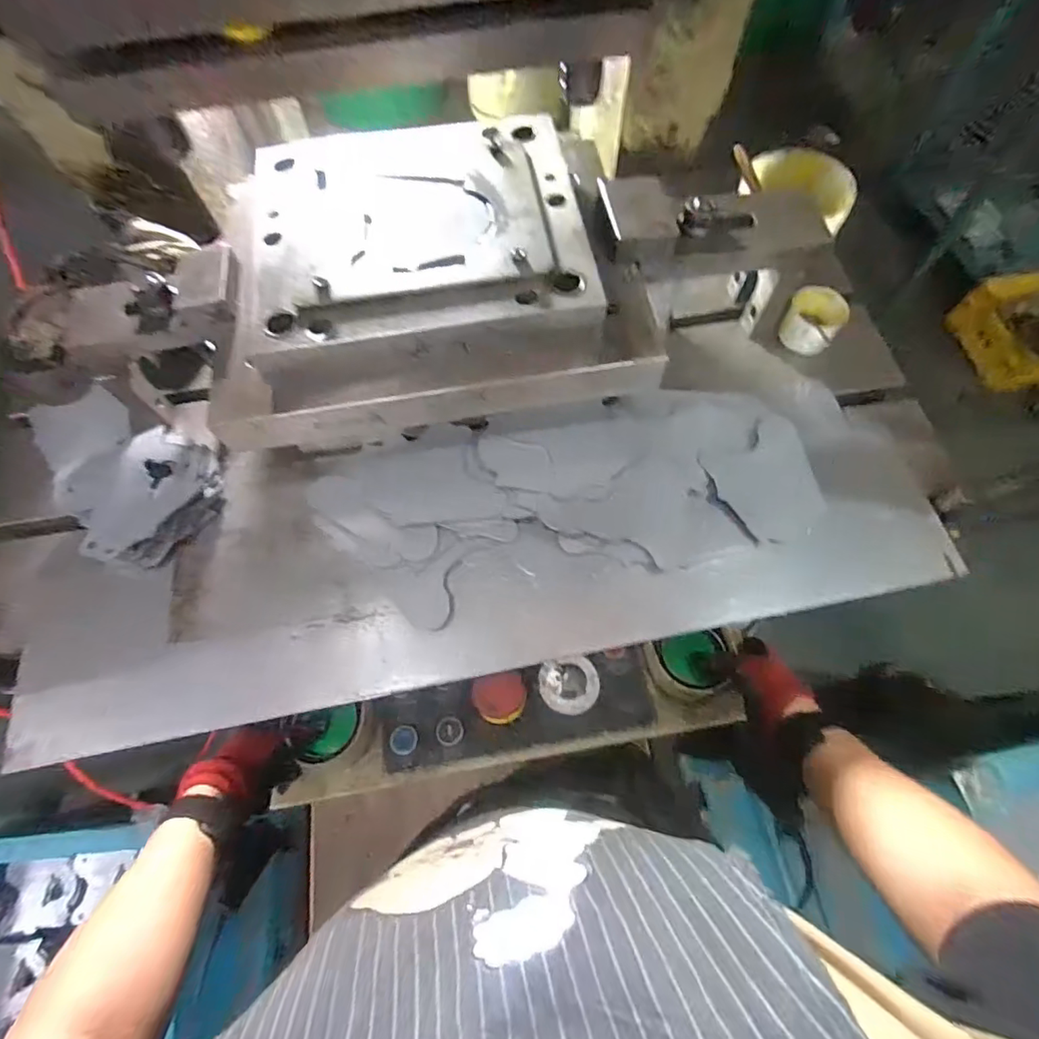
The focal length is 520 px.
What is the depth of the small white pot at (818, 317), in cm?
66.0
